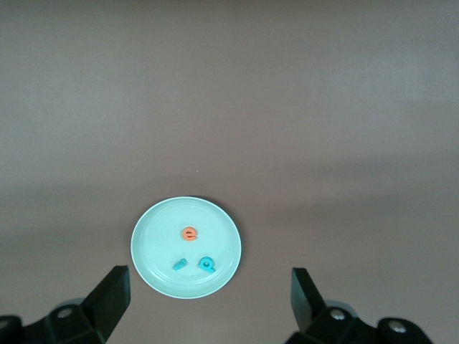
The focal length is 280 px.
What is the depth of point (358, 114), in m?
0.481
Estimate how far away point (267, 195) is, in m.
0.504
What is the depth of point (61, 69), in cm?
46.2
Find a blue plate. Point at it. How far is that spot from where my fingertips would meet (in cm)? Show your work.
Where the fingertips would meet: pixel (212, 274), depth: about 16.4 cm
Blue plate: pixel (185, 263), depth: about 51.6 cm
Forward = object depth - fingertip depth = 51.6 - 16.4 = 35.2 cm
Right of the fingertips: about -7.5 cm
Down from the fingertips: about 10.8 cm
Total distance = sqrt(forward^2 + right^2 + down^2) = sqrt(35.2^2 + (-7.5)^2 + 10.8^2) = 37.6 cm
